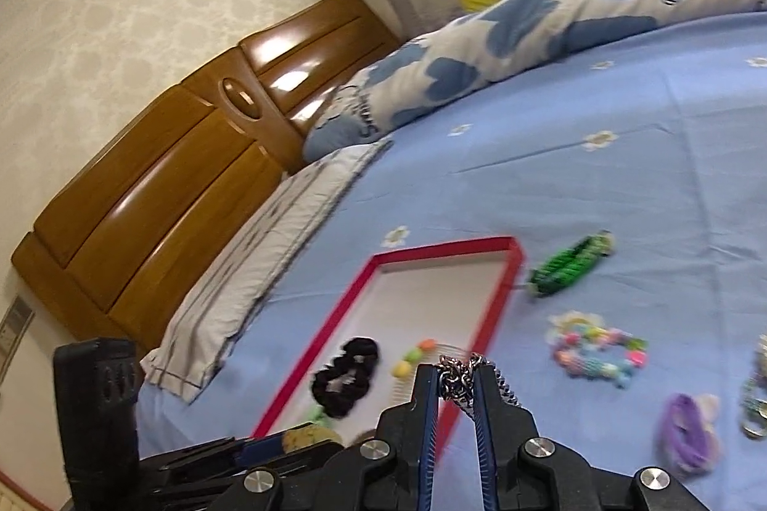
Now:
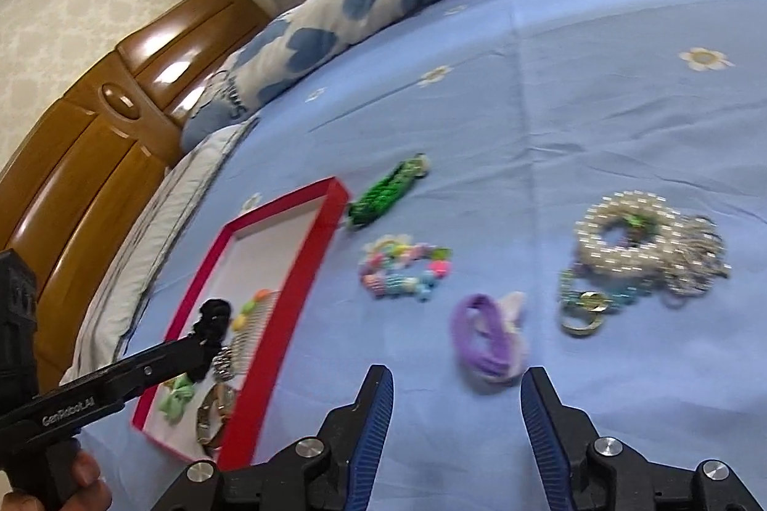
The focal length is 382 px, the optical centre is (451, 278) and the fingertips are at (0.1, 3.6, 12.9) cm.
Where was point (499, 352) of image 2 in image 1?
[699, 448]
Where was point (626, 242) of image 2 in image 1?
out of view
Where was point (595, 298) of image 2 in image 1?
out of view
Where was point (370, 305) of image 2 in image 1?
[562, 382]
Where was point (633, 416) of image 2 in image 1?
out of view
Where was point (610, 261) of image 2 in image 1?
out of view
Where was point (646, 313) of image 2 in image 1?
out of view
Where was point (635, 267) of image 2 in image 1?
out of view
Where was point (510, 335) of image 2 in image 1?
[708, 433]
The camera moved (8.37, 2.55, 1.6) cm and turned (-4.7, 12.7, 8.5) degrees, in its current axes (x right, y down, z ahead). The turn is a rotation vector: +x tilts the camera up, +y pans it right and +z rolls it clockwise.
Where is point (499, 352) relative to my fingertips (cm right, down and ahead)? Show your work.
In image 1: (699, 448)
Lens distortion: too large to triangulate
Depth ~ 18.0 cm
Right of the camera = (x - centre x) * depth / focal length = (499 - 451) * 18.0 / 382 = 2.3 cm
Down from the camera = (y - centre y) * depth / focal length = (352 - 278) * 18.0 / 382 = 3.5 cm
Offset = (right, down, depth) - fingertips = (2.3, 3.5, 18.0) - (0.1, 3.6, 12.9) = (2.2, -0.1, 5.1) cm
Between the fingers? no
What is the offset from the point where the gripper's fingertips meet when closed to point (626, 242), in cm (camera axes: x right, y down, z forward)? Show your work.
In image 1: out of view, so can't triangulate
Depth ~ 18.9 cm
Right of the camera ~ 9.4 cm
Down from the camera ~ -2.0 cm
Offset = (right, down, depth) - fingertips = (9.4, -2.0, 18.9) - (0.1, 3.6, 12.9) = (9.3, -5.6, 6.0) cm
Between the fingers? no
